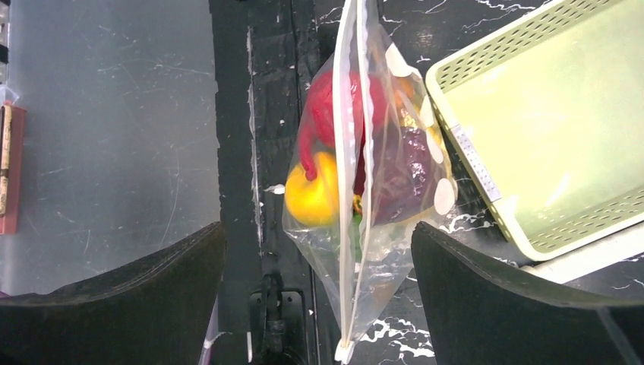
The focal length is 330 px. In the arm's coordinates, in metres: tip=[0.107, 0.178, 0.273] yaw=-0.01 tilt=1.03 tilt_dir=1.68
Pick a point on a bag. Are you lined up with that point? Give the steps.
Bag: at (372, 184)
Going straight down, the gripper lands at: (356, 229)
Gap right in the image ≈ 0.028 m
Gap up in the image ≈ 0.028 m
Image right, in the arm's axes = (cos(yaw), sin(yaw)) = (cos(-0.01), sin(-0.01)) = (1.000, -0.010)
Image up, in the arm's axes = (-sin(yaw), cos(yaw)) = (0.010, 1.000)
Move = gap right × image right + gap up × image up = 0.028 × (1.000, -0.010) + 0.028 × (0.010, 1.000) = (0.028, 0.028) m
Goal = tip + move = (0.107, 0.178) + (0.028, 0.028) = (0.135, 0.206) m
Length of the move = √(0.028² + 0.028²) = 0.040 m
Lined up (within 0.02 m)? 0.040 ≥ 0.02, so no
